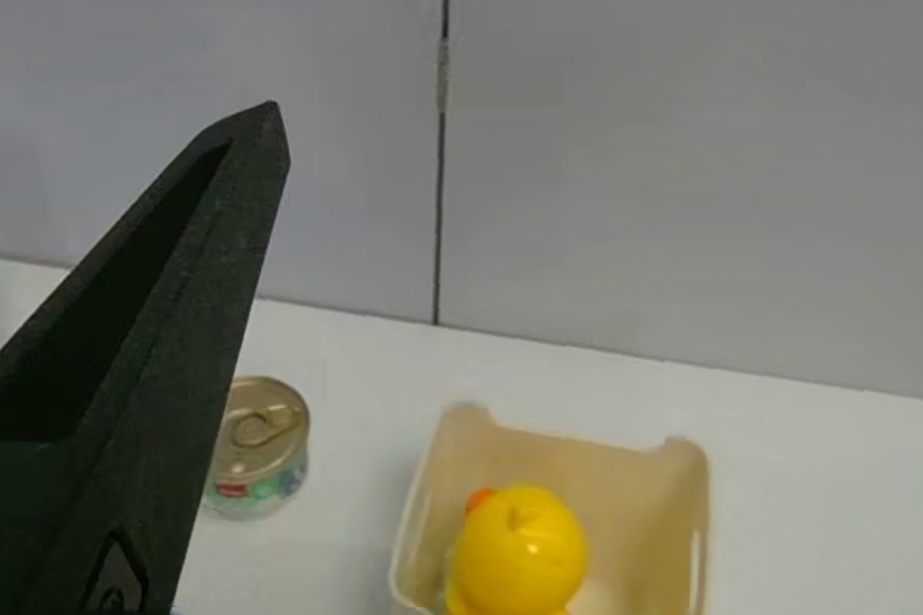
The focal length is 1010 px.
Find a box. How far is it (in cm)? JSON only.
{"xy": [637, 492], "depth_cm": 46.3}
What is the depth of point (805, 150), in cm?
53.2
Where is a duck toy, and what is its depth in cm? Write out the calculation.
Location: (520, 547)
Opposite edges: (449, 571), (586, 571)
Apparent span = 586 - 449 = 137 px
Actual span: about 5.6 cm
Depth = focal length * actual span / apparent span = 1010 * 5.6 / 137 = 41.3 cm
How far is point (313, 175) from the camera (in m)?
0.58
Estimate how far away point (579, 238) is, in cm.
59.0
